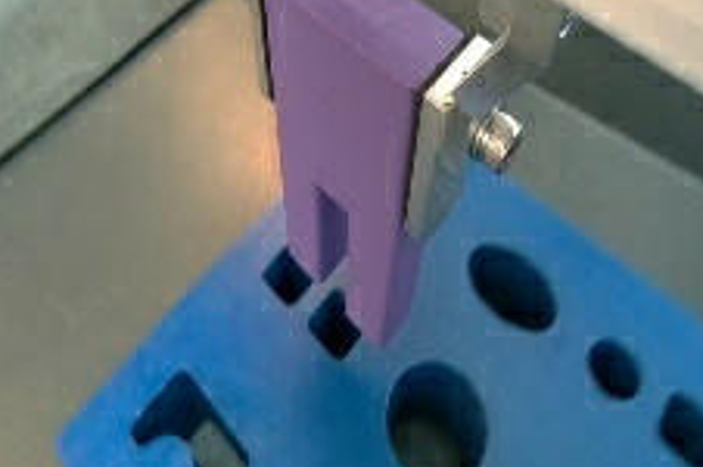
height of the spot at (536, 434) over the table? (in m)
0.050
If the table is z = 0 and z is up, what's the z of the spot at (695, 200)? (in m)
0.000
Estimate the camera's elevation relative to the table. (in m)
0.252
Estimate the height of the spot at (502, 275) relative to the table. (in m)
0.033
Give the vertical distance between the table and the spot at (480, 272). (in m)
0.033
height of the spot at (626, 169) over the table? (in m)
0.000
